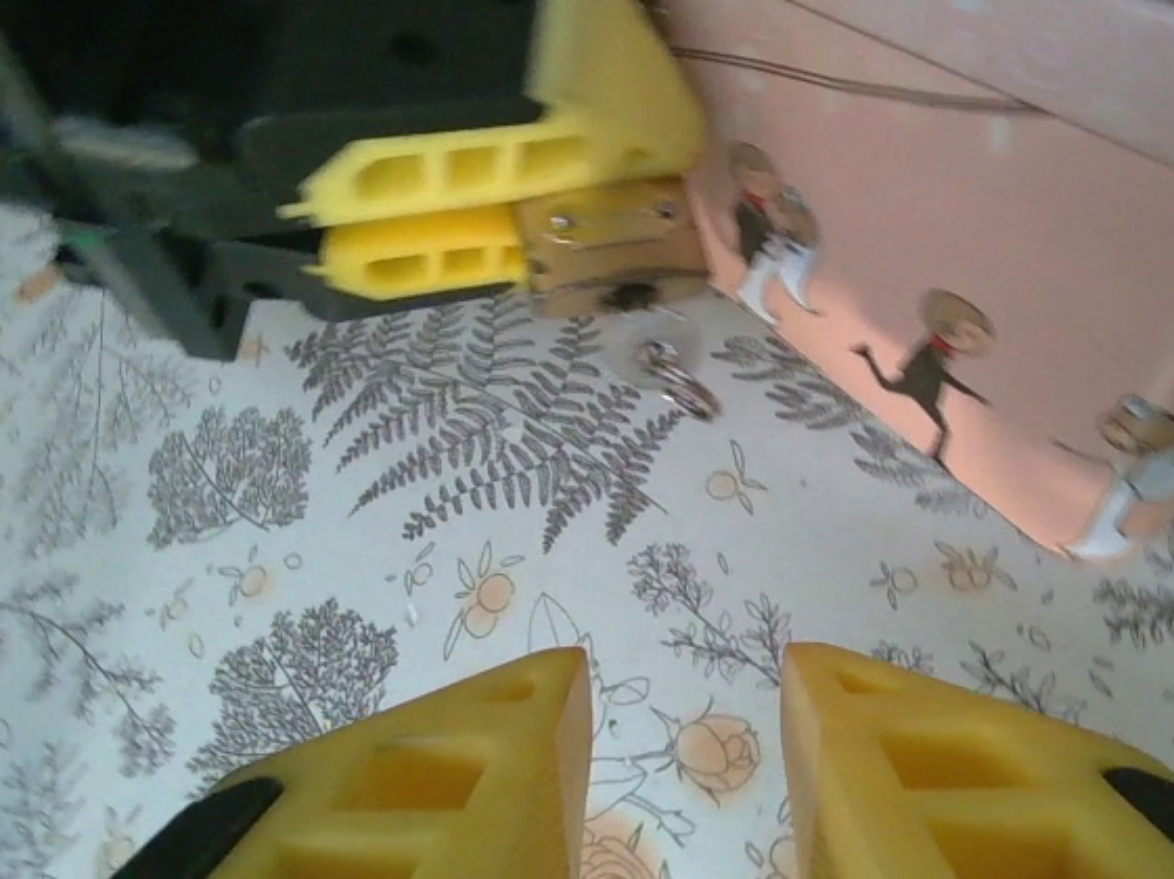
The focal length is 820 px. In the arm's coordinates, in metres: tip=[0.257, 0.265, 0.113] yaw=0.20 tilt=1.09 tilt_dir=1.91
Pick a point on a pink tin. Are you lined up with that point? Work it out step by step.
Pink tin: pixel (1005, 126)
Spot straight below the gripper: (809, 814)
Offset right in the image ≈ 0.049 m
Offset up in the image ≈ 0.062 m
Image right, in the arm's axes = (cos(yaw), sin(yaw)) = (cos(0.20), sin(0.20)) = (0.980, 0.199)
Image up, in the arm's axes = (-sin(yaw), cos(yaw)) = (-0.199, 0.980)
Move = offset right × image right + offset up × image up = 0.049 × (0.980, 0.199) + 0.062 × (-0.199, 0.980) = (0.036, 0.071) m
New position = tip + move = (0.257, 0.265) + (0.036, 0.071) = (0.293, 0.336) m
Distance to move = √(0.036² + 0.071²) = 0.080 m
Lined up (within 0.02 m)? 0.080 ≥ 0.02, so no
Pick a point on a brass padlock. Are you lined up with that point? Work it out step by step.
Brass padlock: pixel (614, 241)
Spot straight below the gripper: (809, 814)
Offset right in the image ≈ -0.009 m
Offset up in the image ≈ 0.068 m
Image right, in the arm's axes = (cos(yaw), sin(yaw)) = (cos(0.20), sin(0.20)) = (0.980, 0.199)
Image up, in the arm's axes = (-sin(yaw), cos(yaw)) = (-0.199, 0.980)
Move = offset right × image right + offset up × image up = -0.009 × (0.980, 0.199) + 0.068 × (-0.199, 0.980) = (-0.022, 0.065) m
New position = tip + move = (0.257, 0.265) + (-0.022, 0.065) = (0.235, 0.330) m
Distance to move = √((-0.022)² + 0.065²) = 0.069 m
Lined up (within 0.02 m)? 0.069 ≥ 0.02, so no
